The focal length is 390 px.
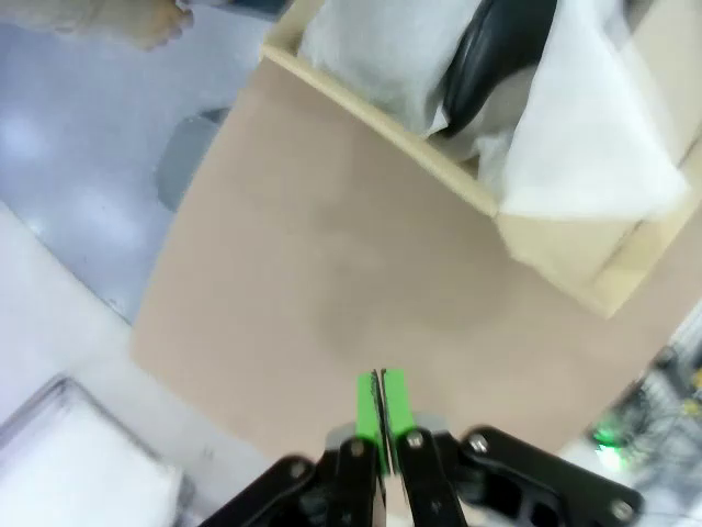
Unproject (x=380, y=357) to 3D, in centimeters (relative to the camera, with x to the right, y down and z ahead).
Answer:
(2.4, 8.4, 45.7)

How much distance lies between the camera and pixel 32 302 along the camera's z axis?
53.53 inches

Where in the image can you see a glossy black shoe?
[498,49]

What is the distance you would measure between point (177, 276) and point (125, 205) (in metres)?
1.155

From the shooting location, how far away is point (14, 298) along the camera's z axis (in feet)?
4.294

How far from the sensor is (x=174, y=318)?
47.9 cm

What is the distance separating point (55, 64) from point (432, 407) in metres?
1.912

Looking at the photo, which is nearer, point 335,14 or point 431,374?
point 335,14

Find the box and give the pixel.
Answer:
[569,247]

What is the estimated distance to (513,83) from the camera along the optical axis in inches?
9.47

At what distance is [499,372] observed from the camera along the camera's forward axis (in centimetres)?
44.0

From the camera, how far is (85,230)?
1407mm

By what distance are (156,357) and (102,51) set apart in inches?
54.90

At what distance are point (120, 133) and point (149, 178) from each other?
0.234 m

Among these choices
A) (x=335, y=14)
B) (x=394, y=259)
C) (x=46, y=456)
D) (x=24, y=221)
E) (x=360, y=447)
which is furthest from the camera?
(x=24, y=221)

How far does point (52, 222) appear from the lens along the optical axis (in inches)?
56.14

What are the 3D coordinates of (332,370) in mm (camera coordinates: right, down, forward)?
(-32, 103, 473)

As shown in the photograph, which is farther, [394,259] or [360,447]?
[394,259]

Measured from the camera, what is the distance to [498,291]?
16.01 inches
